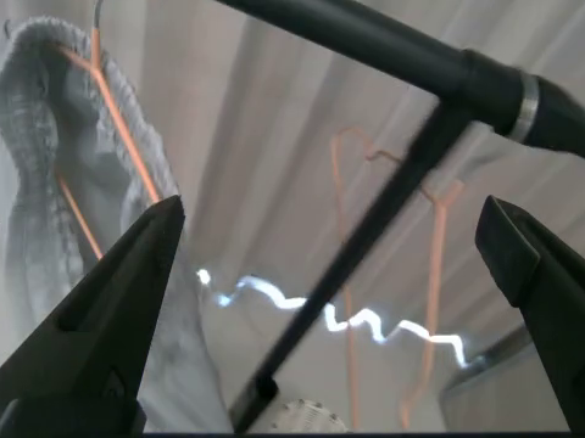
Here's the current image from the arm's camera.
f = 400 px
What's the range from the camera to the spot at pixel (497, 170)? Answer in cm.
101.8cm

camera to the spot at pixel (218, 349) distance pls
Answer in cm.
121.9cm

Hey, which is nearer the camera, the spot at pixel (315, 185) or the spot at pixel (480, 333)?
the spot at pixel (315, 185)

I'd like to know the distance between the spot at pixel (313, 315) and the spot at pixel (218, 349). Answer in cm.
96.0cm

Check the photo: how much farther is the spot at pixel (218, 200) than the spot at pixel (313, 315)? Answer in cm.
75.1cm

